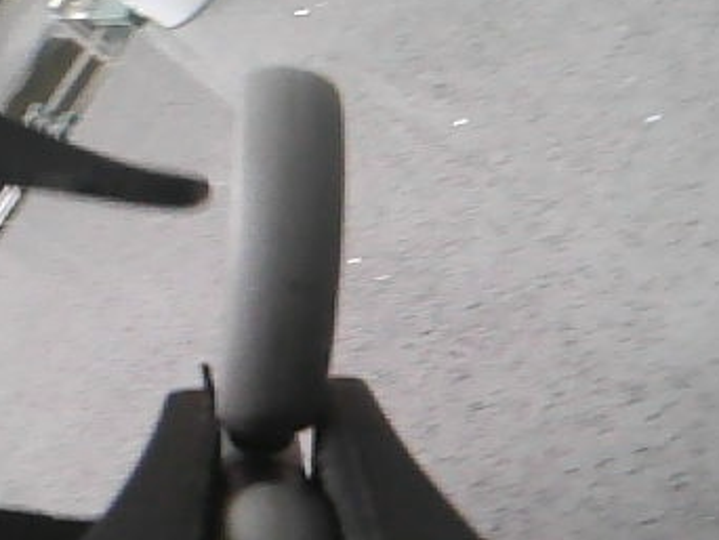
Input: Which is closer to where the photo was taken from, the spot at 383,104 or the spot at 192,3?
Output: Closer: the spot at 383,104
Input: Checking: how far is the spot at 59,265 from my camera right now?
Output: It's roughly 94.7 cm from the lens.
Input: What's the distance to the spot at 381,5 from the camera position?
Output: Estimated at 72.6 cm.
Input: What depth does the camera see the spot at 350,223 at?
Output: The depth is 59.4 cm.
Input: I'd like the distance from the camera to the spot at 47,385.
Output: Roughly 80.6 cm.
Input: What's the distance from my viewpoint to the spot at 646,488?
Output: 36.2 cm from the camera.
